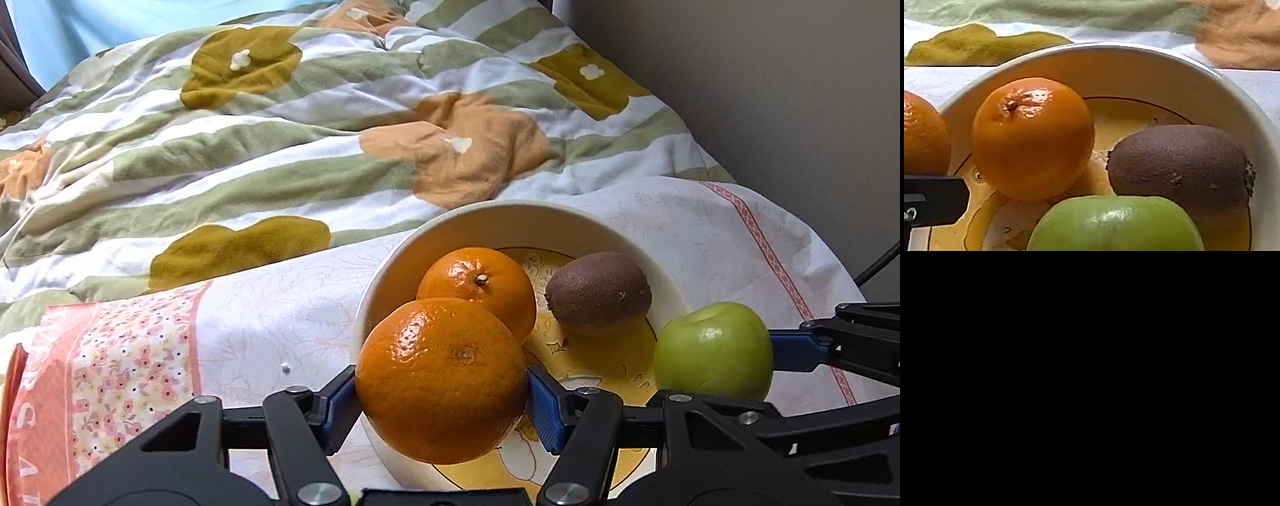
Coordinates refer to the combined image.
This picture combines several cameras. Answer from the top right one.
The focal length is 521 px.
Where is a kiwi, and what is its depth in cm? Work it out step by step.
Location: (1180, 172)
Edges: (1120, 139), (1249, 199)
Size in the image = sqrt((1249 - 1120)^2 + (199 - 139)^2) = 142 px
Actual size ≈ 6.4 cm
Depth = focal length * actual size / size in the image = 521 * 6.4 / 142 = 23.5 cm
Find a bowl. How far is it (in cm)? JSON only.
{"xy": [1277, 164], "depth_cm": 22.1}
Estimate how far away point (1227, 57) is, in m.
0.539
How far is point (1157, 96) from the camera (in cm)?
28.0
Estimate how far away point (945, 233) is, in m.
0.260
